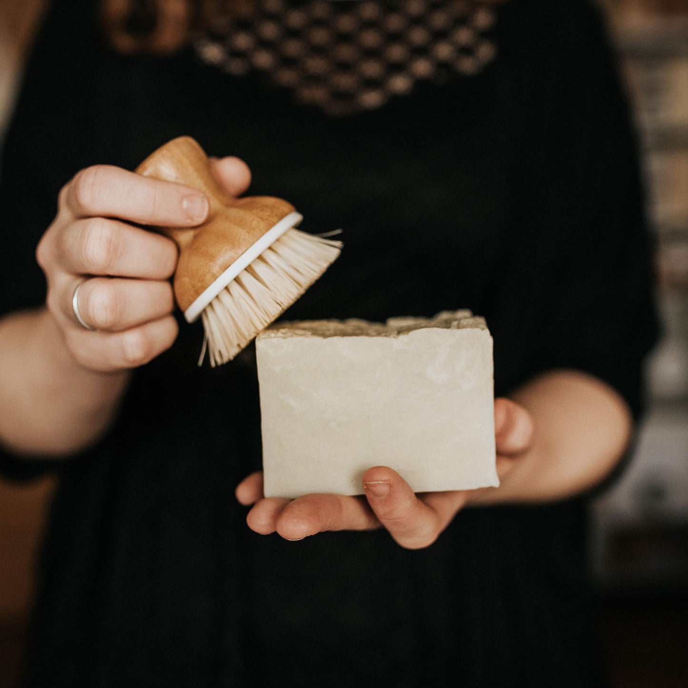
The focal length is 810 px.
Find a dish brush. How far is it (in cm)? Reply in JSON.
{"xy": [235, 254], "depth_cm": 33.5}
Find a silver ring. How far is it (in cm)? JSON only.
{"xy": [77, 308], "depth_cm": 36.8}
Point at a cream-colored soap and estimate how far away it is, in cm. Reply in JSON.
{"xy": [378, 403], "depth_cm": 37.3}
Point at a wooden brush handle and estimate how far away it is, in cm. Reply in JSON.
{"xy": [219, 223], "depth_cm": 34.4}
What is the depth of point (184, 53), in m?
0.486
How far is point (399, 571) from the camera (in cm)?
52.3
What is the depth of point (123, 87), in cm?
47.5
